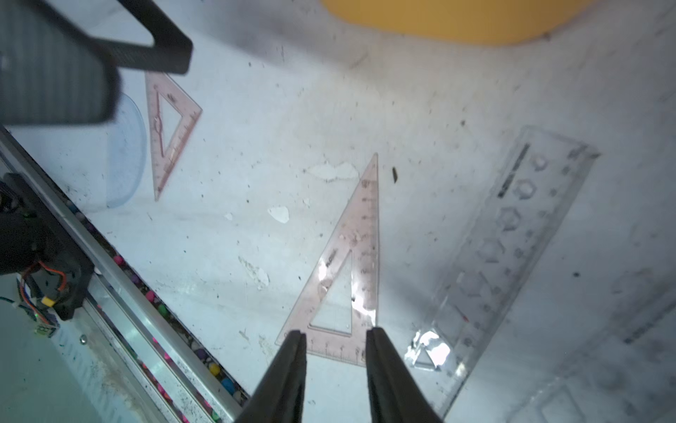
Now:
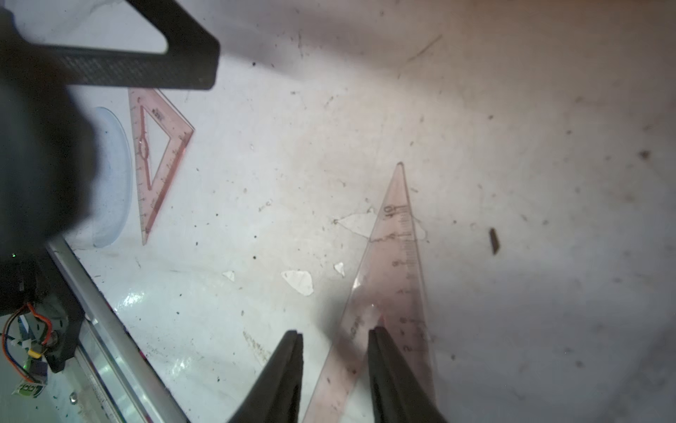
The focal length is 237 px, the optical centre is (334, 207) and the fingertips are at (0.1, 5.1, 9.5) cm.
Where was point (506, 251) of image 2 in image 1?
[400, 180]
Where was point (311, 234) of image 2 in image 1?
[288, 180]
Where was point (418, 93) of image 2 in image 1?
[354, 88]
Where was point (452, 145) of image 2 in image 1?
[373, 119]
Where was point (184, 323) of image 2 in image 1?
[190, 258]
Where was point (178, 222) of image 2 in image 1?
[186, 181]
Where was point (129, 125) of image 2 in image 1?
[145, 107]
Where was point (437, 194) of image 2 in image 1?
[364, 149]
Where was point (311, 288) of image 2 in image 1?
[287, 217]
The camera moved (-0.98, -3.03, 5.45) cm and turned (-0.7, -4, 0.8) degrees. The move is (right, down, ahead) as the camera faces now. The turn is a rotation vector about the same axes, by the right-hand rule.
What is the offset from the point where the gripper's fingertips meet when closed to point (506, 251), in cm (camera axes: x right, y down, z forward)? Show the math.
Same point in image 1: (400, 180)
Lens distortion: small
With the camera's turn undone = (400, 180) rotated by (0.7, 4, -0.8) degrees = (418, 175)
Shift in x = 418 - 506 = -88 px
Pixels from centre = 418 - 334 = 84 px
Depth = (focal length * move right - pixels from centre * move ahead) / shift = (237 * (-0.98) - 84 * 5.45) / (-88) = (-232.26 - 457.8) / (-88) = -690.06 / (-88) = 7.8 cm
Right of the camera = (x - centre x) * depth / focal length = (506 - 334) * 7.8 / 237 = 5.7 cm
Down from the camera = (y - centre y) * depth / focal length = (251 - 207) * 7.8 / 237 = 1.4 cm
Offset = (right, down, depth) - fingertips = (5.7, 1.4, 7.8) - (0.1, 5.1, 9.5) = (5.6, -3.7, -1.7) cm
Between the fingers? no
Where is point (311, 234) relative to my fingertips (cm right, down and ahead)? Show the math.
Same point in image 1: (288, 180)
Lens distortion: small, but non-square pixels can throw off triangulation
Depth: about 11.0 cm
Right of the camera = (x - centre x) * depth / focal length = (311 - 334) * 11.0 / 237 = -1.1 cm
Down from the camera = (y - centre y) * depth / focal length = (234 - 207) * 11.0 / 237 = 1.3 cm
Offset = (right, down, depth) - fingertips = (-1.1, 1.3, 11.0) - (0.1, 5.1, 9.5) = (-1.2, -3.8, 1.5) cm
Between the fingers? no
